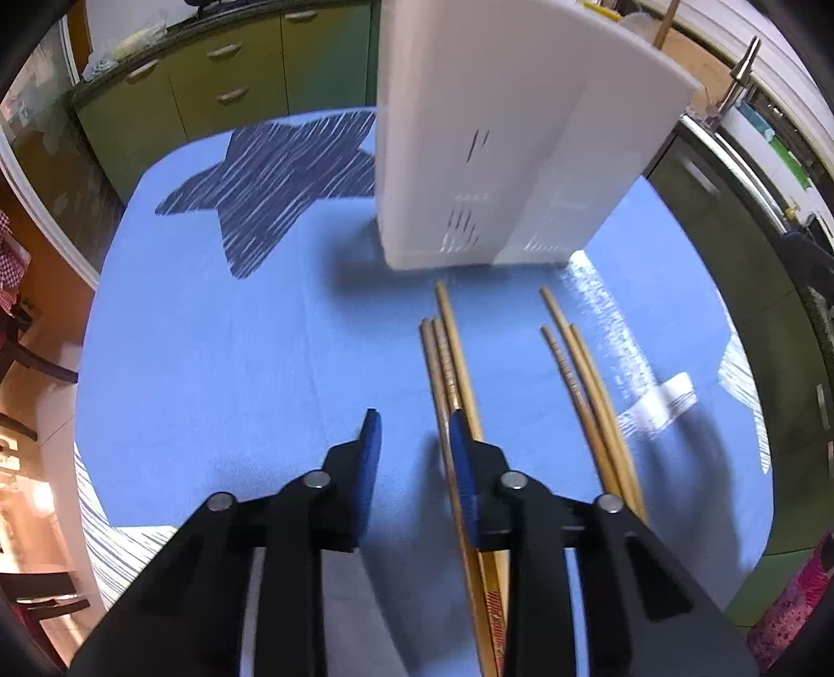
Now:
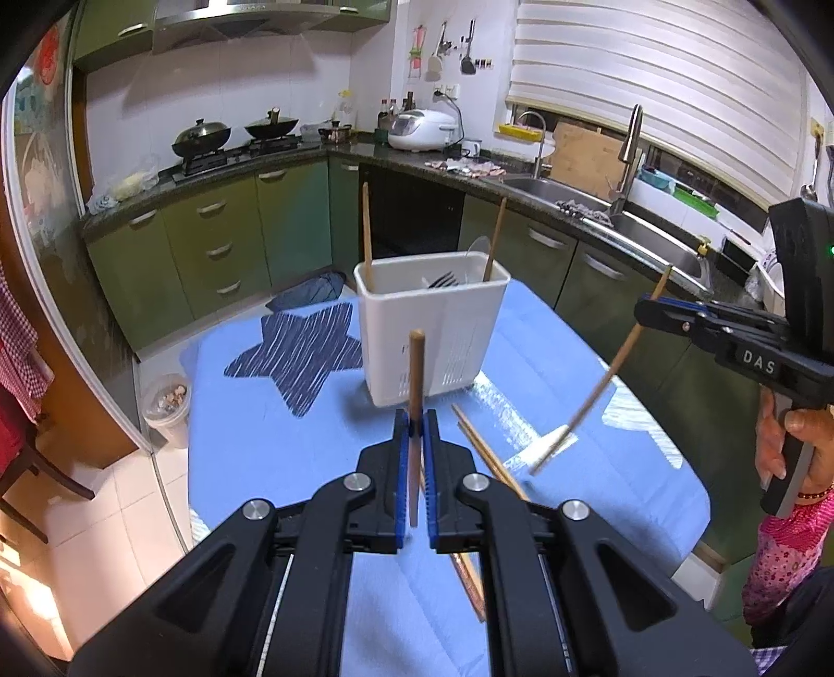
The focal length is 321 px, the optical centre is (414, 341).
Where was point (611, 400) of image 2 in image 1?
[726, 350]
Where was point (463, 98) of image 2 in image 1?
out of view
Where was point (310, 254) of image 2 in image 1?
[340, 100]
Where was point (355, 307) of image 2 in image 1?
[380, 117]
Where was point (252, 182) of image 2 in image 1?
[276, 22]
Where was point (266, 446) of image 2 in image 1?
[175, 333]
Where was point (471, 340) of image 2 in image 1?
[607, 174]
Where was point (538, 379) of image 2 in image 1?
[654, 283]
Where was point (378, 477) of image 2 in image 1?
on the gripper
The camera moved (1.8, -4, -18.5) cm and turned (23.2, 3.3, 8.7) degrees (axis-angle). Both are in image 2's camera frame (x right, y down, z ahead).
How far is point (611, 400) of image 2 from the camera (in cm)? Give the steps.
Match in image 1: (726, 350)
Lens distortion: too large to triangulate
Depth: about 39.5 cm
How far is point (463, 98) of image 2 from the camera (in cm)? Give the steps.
Match in image 1: out of view, so can't triangulate
Depth: about 129.3 cm
